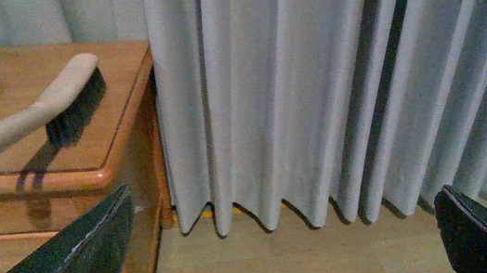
how much to nudge the hand left or right for the brush at pixel (x=64, y=107)
(a) right 22.3 cm
(b) left 22.3 cm
b
Distance from the jaw tips to the brush at pixel (x=64, y=107) along the approach axis?
(a) 17.3 cm
(b) 29.3 cm
b
